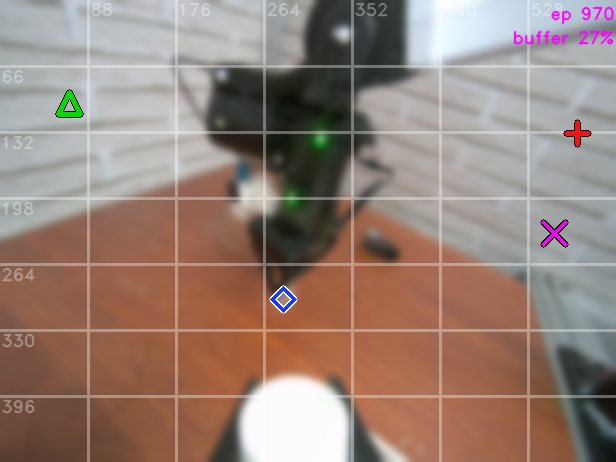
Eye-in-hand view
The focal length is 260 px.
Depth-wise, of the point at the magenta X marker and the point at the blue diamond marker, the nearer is the point at the blue diamond marker.
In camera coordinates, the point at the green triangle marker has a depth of 36.9 cm.
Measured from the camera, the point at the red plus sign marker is 48.5 cm away.
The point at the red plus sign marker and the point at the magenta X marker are 18.4 cm apart.
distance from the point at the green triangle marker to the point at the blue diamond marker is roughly 41.1 cm
